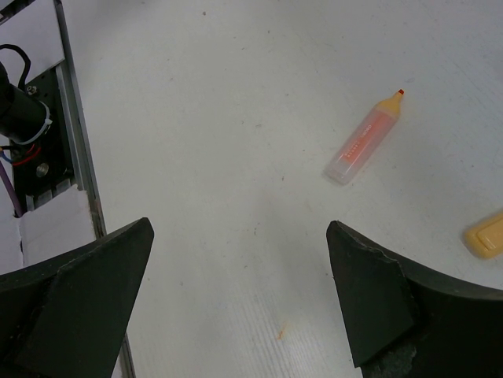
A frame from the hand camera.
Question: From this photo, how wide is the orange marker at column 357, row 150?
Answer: Somewhere near 24 mm.

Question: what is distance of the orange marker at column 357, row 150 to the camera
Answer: Somewhere near 270 mm.

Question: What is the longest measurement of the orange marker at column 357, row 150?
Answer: Maybe 103 mm.

